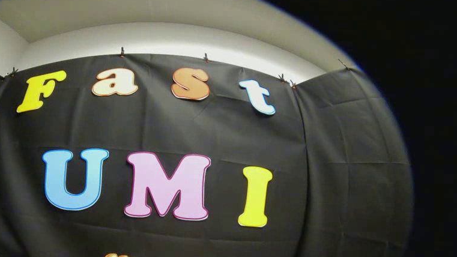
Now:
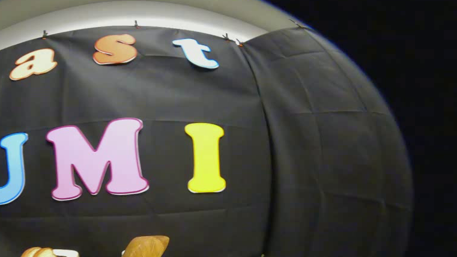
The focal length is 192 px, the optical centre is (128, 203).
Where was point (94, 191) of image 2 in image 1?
[162, 213]
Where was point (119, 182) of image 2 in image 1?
[184, 209]
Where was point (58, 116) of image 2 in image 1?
[139, 141]
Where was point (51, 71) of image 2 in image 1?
[132, 95]
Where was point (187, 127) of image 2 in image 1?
[244, 169]
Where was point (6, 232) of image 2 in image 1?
[71, 235]
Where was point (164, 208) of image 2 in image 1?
[216, 235]
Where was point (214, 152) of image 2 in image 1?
[263, 194]
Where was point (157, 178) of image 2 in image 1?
[215, 209]
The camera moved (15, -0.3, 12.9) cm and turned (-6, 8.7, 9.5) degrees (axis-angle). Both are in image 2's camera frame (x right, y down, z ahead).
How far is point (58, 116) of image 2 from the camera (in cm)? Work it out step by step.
In image 1: (139, 141)
Lens distortion: too large to triangulate
Estimated depth ≈ 66.4 cm
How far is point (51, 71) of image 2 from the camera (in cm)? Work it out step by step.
In image 1: (132, 95)
Lens distortion: too large to triangulate
Estimated depth ≈ 62.5 cm
